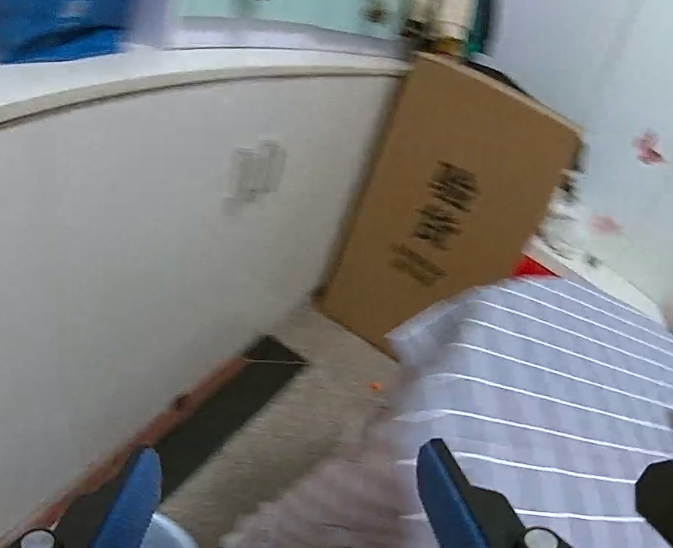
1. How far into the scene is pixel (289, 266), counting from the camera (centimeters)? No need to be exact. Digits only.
112
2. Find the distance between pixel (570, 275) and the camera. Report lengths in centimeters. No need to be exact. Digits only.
140
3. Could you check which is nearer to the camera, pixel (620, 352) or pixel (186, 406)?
pixel (620, 352)
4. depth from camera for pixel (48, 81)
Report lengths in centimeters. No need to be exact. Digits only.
38
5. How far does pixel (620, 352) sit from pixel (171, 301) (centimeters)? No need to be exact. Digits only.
67
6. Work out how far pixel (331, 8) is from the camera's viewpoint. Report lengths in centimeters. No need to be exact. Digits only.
84
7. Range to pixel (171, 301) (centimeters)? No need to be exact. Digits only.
74
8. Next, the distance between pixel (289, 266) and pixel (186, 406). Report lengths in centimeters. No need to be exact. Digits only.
42
